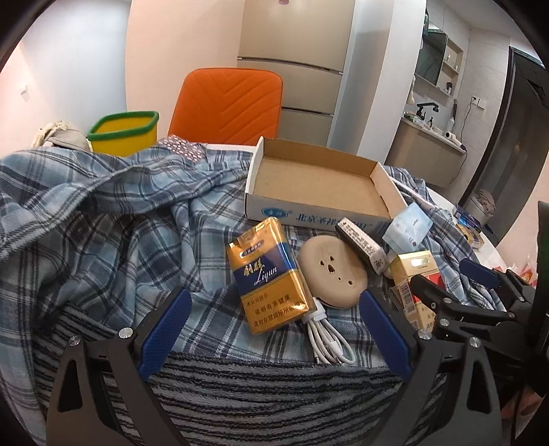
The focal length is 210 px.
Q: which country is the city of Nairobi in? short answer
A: Kenya
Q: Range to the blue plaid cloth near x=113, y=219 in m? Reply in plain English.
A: From where the picture was taken, the blue plaid cloth near x=113, y=219 is about 0.20 meters away.
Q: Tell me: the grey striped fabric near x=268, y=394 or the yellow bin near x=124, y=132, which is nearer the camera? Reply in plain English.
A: Looking at the grey striped fabric near x=268, y=394 and the yellow bin near x=124, y=132, the camera sits closer to the grey striped fabric.
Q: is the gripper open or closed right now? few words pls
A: Open
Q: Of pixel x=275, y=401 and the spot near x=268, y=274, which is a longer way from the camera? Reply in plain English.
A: Between pixel x=275, y=401 and the spot near x=268, y=274, the one lying at greater depth is the spot near x=268, y=274.
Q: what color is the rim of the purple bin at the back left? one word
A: Green (the bin is yellow, though)
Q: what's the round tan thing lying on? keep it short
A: the plaid cloth
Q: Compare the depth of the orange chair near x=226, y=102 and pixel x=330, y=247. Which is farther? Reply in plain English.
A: Between pixel x=330, y=247 and the orange chair near x=226, y=102, the one that lies farther from the camera is the orange chair near x=226, y=102.
